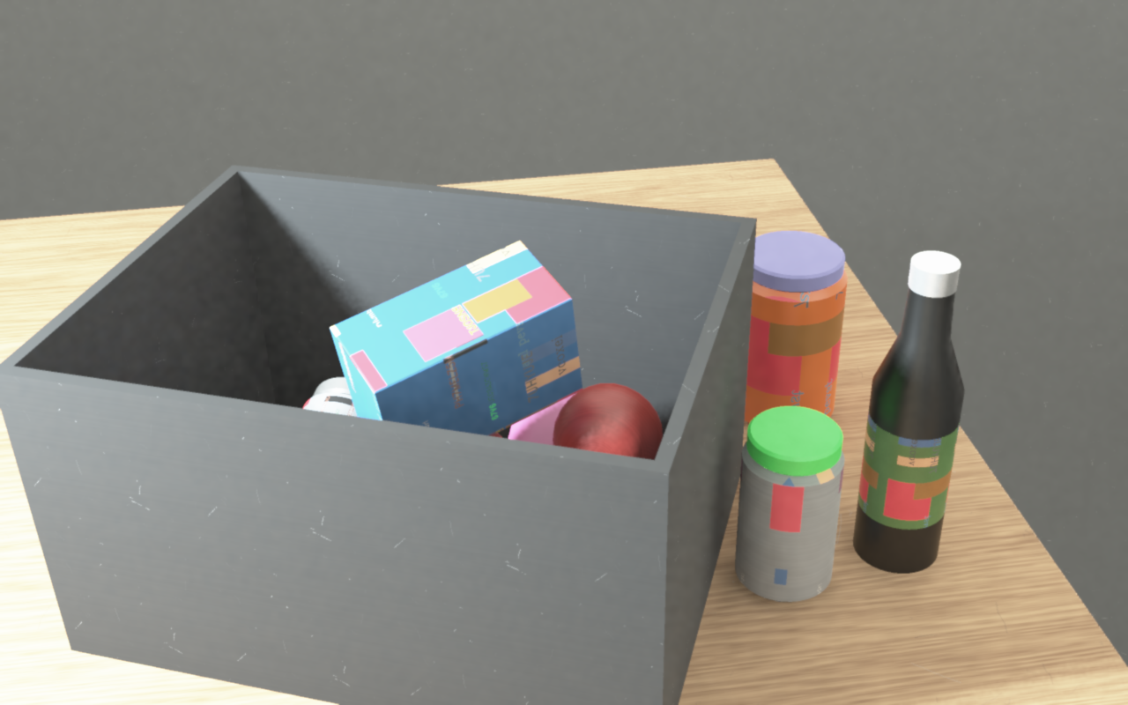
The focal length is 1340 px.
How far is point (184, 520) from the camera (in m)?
0.797
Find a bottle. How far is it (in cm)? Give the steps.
Location: (912, 427)
Edge pixels: (869, 404), (959, 419)
Size in the image = sqrt((959 - 869)^2 + (419 - 404)^2) = 91 px
Physical size ≈ 5.9 cm
Distance = focal length * physical size / size in the image = 1340 * 5.9 / 91 = 86.9 cm
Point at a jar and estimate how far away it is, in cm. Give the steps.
Location: (789, 503)
Edge pixels: (778, 601), (798, 406)
Size in the image = sqrt((798 - 778)^2 + (601 - 406)^2) = 196 px
Physical size ≈ 13.4 cm
Distance = focal length * physical size / size in the image = 1340 * 13.4 / 196 = 91.6 cm
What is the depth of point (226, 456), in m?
0.760
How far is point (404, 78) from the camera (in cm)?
393.9
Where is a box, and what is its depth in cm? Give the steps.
Location: (465, 348)
Edge pixels: (354, 407), (572, 307)
Size in the image = sqrt((572 - 354)^2 + (407 - 307)^2) = 240 px
Physical size ≈ 14.5 cm
Distance = focal length * physical size / size in the image = 1340 * 14.5 / 240 = 81.0 cm
